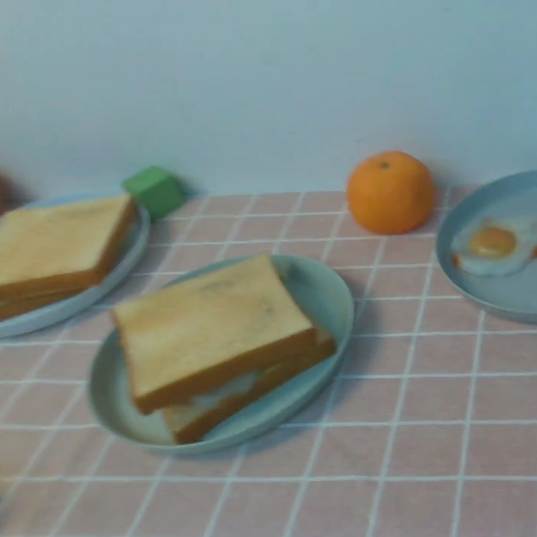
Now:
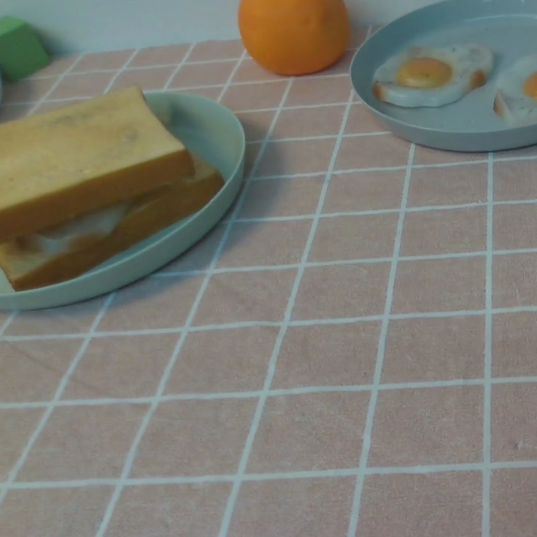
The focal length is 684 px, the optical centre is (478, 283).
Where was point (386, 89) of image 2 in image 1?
[462, 258]
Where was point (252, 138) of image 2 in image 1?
[354, 296]
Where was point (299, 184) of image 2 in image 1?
[391, 344]
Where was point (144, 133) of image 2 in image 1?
[278, 307]
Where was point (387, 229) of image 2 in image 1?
[462, 393]
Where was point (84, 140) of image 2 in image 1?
[229, 310]
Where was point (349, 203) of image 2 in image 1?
[431, 366]
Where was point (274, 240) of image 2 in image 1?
[373, 397]
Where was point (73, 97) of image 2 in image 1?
[204, 243]
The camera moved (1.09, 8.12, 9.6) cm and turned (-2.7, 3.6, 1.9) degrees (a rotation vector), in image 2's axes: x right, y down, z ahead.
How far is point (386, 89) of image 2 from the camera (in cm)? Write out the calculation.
Match in image 1: (462, 258)
Lens distortion: small
Corrected for the turn = (462, 258) rotated by (2.7, -3.6, -1.9) degrees = (417, 227)
Shift in y = 227 − 89 = 138 px
Pixels from centre = 227 − 283 = -56 px
Depth = (focal length × move down − pixels from centre × move ahead) ÷ shift = (684 × 8.12 − (-56) × 9.6) ÷ 138 = (5554.08 − (-537.6)) ÷ 138 = 6091.68 ÷ 138 = 44.1 cm
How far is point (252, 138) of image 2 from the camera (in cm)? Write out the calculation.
Match in image 1: (354, 296)
Lens distortion: small
Corrected for the turn = (354, 296) rotated by (2.7, -3.6, -1.9) degrees = (309, 269)
Shift in y = 269 − 138 = 131 px
Pixels from centre = 269 − 283 = -14 px
Depth = (focal length × move down − pixels from centre × move ahead) ÷ shift = (684 × 8.12 − (-14) × 9.6) ÷ 131 = (5554.08 − (-134.4)) ÷ 131 = 5688.48 ÷ 131 = 43.4 cm
